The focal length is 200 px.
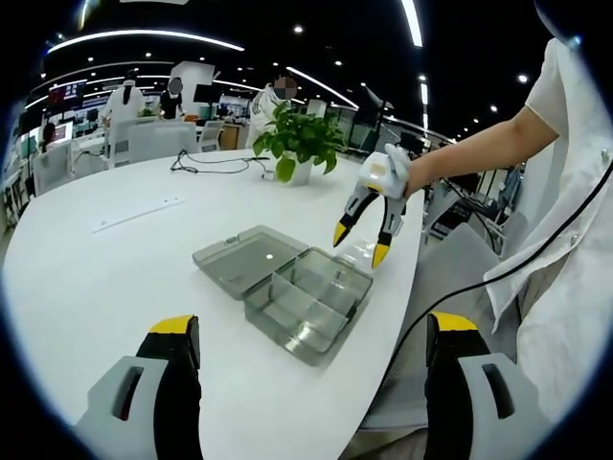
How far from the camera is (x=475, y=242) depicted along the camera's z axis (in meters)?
0.29

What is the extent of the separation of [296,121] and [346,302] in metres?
0.63

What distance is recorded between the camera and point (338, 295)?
0.31m

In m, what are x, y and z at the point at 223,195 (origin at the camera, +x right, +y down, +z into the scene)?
(-0.257, -0.100, 0.552)

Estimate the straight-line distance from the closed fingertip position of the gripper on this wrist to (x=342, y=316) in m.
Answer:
0.11

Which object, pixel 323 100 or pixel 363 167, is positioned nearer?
pixel 363 167

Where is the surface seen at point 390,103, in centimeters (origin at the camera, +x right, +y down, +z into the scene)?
(213.1, -334.2, 435.3)

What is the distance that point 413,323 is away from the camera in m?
0.26

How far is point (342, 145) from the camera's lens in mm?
715

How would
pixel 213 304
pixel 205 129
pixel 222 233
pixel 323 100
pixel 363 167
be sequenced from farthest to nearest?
pixel 323 100 → pixel 205 129 → pixel 222 233 → pixel 363 167 → pixel 213 304

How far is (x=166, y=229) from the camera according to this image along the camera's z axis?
1.130 ft

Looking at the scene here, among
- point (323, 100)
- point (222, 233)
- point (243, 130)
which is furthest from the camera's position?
point (323, 100)

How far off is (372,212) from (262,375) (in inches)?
24.62

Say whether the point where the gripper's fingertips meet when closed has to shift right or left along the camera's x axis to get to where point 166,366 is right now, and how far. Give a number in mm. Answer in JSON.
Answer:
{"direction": "left", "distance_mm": 59}

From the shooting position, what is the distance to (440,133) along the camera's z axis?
4.53m

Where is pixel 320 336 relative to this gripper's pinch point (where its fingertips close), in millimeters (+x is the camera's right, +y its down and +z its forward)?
(9, 82, 120)

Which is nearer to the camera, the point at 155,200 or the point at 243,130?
the point at 155,200

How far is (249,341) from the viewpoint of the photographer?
207mm

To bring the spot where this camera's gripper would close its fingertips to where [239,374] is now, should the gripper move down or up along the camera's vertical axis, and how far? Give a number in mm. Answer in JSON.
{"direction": "down", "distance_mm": 98}

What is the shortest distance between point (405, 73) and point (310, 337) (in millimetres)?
4636

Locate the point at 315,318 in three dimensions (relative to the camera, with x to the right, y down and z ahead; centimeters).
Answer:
(0.7, 12.5, 26.1)

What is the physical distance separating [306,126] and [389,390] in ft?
2.42

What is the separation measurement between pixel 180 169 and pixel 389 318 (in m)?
0.87

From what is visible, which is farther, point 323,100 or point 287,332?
point 323,100

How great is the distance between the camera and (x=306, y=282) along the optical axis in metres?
0.32

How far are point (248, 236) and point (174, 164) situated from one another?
62.4 centimetres

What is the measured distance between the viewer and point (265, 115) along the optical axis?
1.28m
